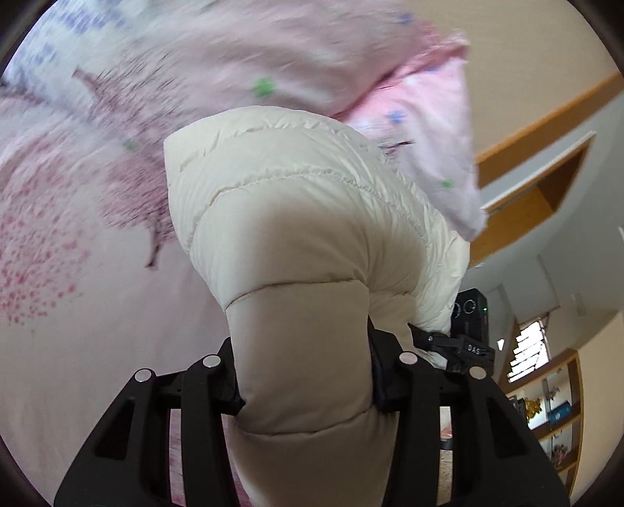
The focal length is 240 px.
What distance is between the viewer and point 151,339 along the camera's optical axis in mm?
115

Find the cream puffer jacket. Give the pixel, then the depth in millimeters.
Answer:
(296, 250), 83 millimeters

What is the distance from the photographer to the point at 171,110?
6.30 inches

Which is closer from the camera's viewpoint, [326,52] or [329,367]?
[329,367]

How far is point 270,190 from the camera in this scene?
88 mm

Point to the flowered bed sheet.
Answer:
(78, 312)

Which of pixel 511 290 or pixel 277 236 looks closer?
pixel 277 236

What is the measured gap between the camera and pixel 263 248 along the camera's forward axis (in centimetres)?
8.1

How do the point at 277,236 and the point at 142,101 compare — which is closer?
the point at 277,236

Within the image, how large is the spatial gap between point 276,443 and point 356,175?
116 millimetres

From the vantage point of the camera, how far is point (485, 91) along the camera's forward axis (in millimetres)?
339

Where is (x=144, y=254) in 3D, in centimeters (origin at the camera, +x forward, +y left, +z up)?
(13.6, 11.3, 0.0)

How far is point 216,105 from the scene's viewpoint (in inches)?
6.91

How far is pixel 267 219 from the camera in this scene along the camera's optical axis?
0.084 metres

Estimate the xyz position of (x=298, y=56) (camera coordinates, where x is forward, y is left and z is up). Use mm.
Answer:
(180, 11, 196)

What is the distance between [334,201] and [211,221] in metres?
0.050

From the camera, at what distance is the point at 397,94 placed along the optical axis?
286mm

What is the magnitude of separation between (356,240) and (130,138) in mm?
215

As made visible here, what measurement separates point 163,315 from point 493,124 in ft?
2.471
